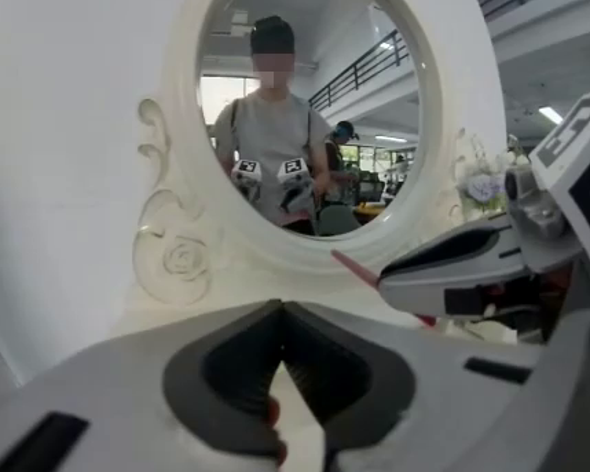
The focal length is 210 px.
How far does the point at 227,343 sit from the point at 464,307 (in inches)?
4.88

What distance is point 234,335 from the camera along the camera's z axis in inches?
2.89

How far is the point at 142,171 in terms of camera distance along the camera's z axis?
0.235 meters

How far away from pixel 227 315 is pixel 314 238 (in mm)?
279

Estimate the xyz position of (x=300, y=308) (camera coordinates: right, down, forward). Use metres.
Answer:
(0.003, 0.038, 0.107)

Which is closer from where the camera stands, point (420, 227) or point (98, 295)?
point (98, 295)

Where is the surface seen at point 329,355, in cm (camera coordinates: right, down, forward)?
(1.3, 4.6, 7.6)

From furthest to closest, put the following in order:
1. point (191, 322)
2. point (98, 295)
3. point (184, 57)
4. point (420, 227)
point (420, 227) → point (98, 295) → point (184, 57) → point (191, 322)

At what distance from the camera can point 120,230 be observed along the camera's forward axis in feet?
0.833

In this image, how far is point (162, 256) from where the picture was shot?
0.880 feet

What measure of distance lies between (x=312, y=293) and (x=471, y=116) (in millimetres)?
566

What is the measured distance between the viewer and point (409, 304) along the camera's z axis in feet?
0.431

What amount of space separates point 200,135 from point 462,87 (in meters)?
0.599

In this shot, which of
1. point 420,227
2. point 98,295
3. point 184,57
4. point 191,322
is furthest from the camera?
point 420,227

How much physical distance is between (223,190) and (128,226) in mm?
154

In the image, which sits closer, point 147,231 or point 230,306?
point 147,231

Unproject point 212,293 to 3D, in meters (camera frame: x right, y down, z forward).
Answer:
(-0.130, 0.095, 0.319)

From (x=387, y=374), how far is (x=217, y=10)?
0.440 meters

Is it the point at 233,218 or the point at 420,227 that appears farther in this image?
the point at 420,227

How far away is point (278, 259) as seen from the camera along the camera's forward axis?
1.054 ft

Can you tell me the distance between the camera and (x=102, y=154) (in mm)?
217

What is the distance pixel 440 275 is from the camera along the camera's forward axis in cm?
11.6

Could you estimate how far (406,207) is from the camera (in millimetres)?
374
